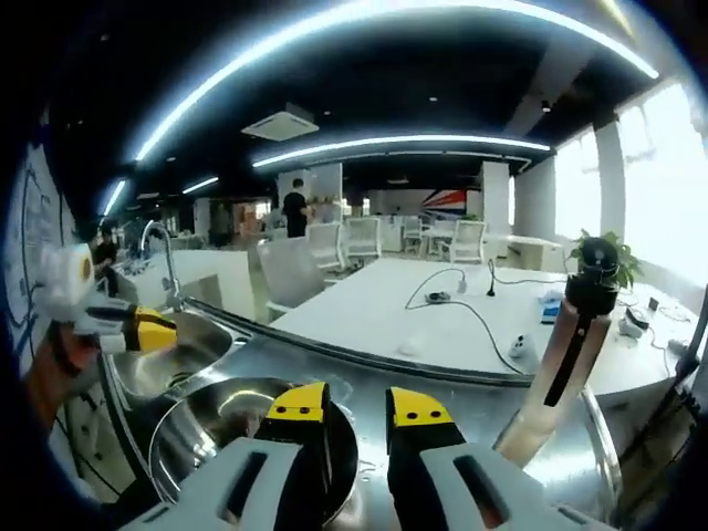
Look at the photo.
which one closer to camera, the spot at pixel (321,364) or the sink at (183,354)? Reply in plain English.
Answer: From the camera's viewpoint, the closer of the spot at pixel (321,364) and the sink at (183,354) is the spot at pixel (321,364).
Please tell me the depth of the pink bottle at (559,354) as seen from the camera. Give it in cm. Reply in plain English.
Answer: The pink bottle at (559,354) lies at roughly 18.3 cm from the camera.
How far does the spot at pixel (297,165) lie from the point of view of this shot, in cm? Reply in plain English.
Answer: From where the picture was taken, the spot at pixel (297,165) is about 446.7 cm away.
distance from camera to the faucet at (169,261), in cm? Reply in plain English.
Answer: The distance from the camera to the faucet at (169,261) is 57.7 cm.
